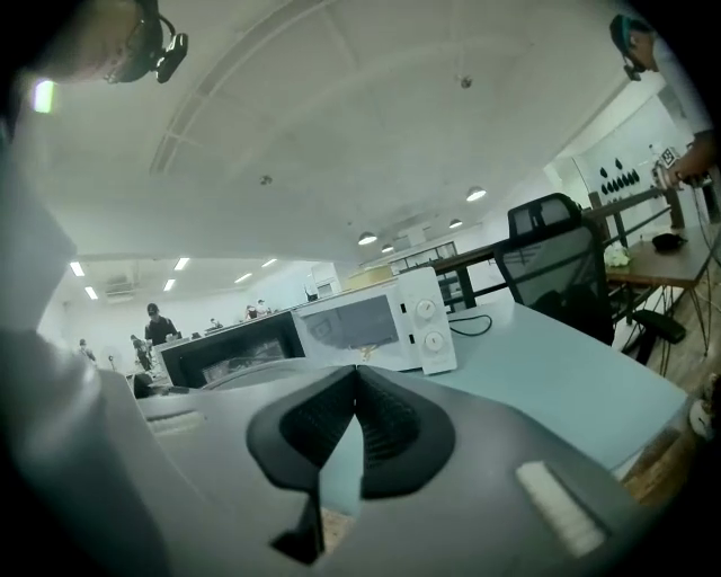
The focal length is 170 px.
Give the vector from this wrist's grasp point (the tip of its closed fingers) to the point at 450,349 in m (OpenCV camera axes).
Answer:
(0.261, 0.131, 0.315)

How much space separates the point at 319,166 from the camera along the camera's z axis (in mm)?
3158

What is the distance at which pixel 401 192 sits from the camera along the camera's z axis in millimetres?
4634

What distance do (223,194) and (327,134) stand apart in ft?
7.442

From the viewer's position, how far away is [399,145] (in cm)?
308.1

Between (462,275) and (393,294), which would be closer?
(393,294)

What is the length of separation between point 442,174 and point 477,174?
1.277 metres

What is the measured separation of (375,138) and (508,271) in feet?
11.521

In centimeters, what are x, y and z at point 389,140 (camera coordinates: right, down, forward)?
(64.5, -297.1, 290.3)

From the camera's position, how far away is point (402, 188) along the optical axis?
449.9 cm

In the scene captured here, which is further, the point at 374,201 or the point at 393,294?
the point at 374,201

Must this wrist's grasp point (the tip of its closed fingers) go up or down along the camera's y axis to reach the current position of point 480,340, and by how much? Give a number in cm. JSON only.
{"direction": "down", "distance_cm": 16.9}

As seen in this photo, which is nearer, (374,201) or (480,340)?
(480,340)

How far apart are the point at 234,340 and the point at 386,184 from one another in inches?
193.44

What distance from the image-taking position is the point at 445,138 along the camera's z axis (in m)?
2.918

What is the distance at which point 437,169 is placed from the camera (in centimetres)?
390.9

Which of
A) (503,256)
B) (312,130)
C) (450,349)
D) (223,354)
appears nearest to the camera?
(223,354)

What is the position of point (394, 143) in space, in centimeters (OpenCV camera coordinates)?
(78.3, -298.3, 300.4)

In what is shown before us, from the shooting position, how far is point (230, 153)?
209.6 cm

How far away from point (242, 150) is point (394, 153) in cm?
309.9

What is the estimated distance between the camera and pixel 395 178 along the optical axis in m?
4.076

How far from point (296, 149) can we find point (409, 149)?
2438 millimetres

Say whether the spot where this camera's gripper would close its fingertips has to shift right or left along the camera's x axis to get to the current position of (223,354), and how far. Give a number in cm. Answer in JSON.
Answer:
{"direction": "left", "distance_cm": 29.3}

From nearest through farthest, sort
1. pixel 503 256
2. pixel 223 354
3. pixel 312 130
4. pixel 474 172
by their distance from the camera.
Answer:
pixel 223 354
pixel 503 256
pixel 312 130
pixel 474 172

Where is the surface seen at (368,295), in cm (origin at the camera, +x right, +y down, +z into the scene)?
(3.2, 3.7, 50.4)

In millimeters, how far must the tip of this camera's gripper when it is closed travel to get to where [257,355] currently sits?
395

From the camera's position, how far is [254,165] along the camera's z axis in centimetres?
253.4
